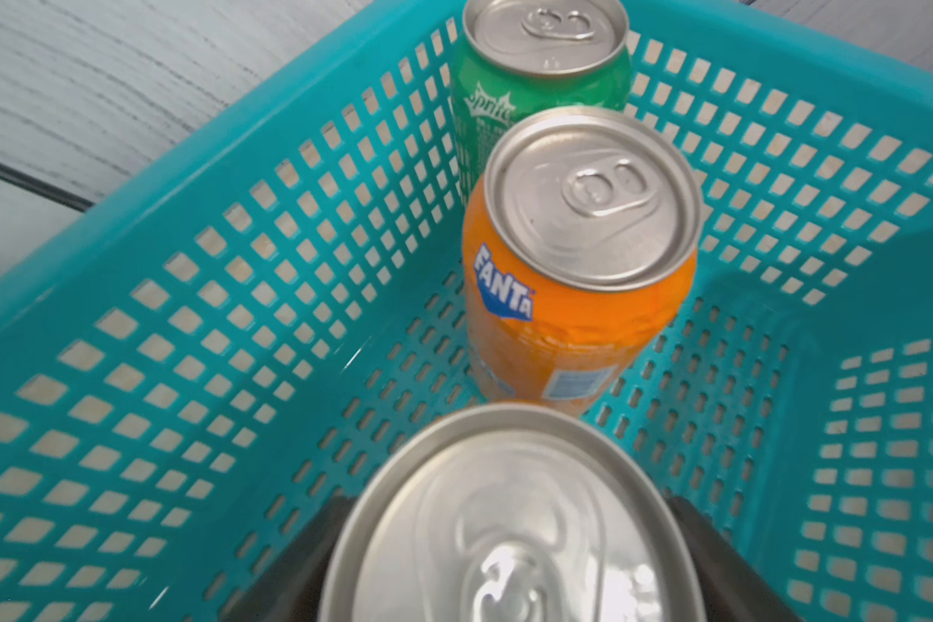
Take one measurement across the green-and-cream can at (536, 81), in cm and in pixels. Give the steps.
True size ≈ 5.9 cm
Opposite edges: (452, 87), (631, 76)
Apparent size = sqrt((631 - 452)^2 + (87 - 76)^2) = 179 px
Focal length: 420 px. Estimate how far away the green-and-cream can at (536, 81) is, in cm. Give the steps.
Depth = focal length * true size / apparent size = 420 * 5.9 / 179 = 13.8 cm
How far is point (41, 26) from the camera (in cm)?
15.4
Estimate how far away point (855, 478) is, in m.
0.151
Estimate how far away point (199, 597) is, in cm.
15.1
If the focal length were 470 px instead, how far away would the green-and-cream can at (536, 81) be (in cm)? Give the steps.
Depth = focal length * true size / apparent size = 470 * 5.9 / 179 = 15.5 cm
